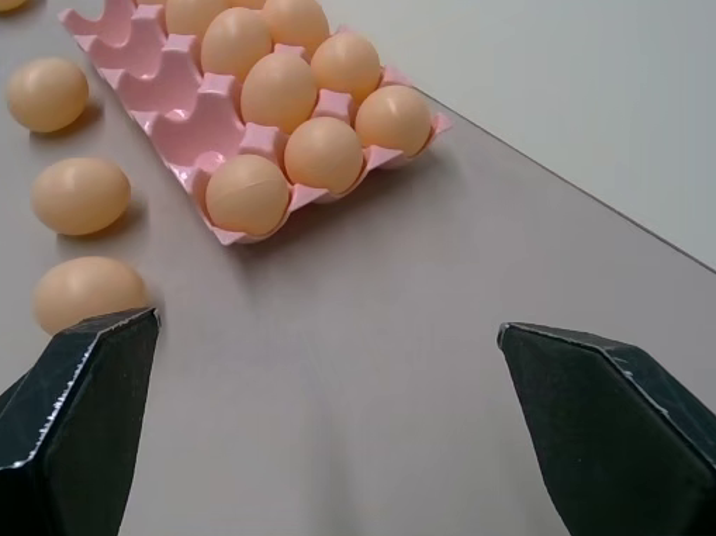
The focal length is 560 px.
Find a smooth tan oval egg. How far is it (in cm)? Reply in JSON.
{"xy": [248, 192], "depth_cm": 24.8}
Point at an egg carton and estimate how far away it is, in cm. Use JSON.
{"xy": [204, 100], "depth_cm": 29.1}
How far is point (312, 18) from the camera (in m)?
0.314
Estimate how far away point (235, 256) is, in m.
0.279
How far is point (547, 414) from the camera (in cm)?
8.7
